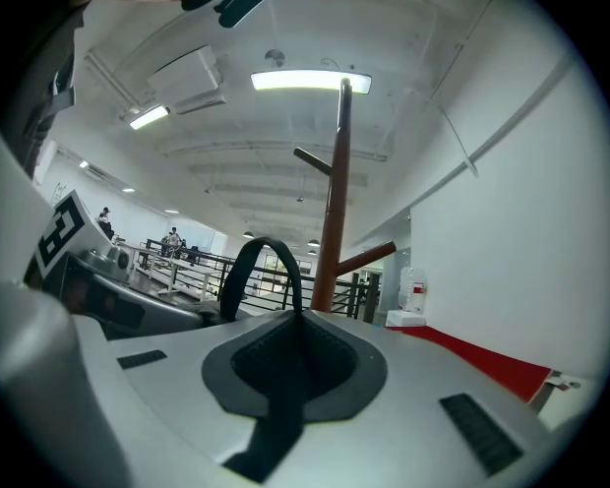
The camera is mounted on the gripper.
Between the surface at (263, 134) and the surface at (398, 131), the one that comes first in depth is the surface at (398, 131).
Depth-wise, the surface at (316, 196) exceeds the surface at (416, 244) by 2.66m.
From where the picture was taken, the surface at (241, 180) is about 4.01m away.
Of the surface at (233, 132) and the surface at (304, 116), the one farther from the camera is the surface at (233, 132).
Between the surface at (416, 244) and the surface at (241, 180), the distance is 4.48m.
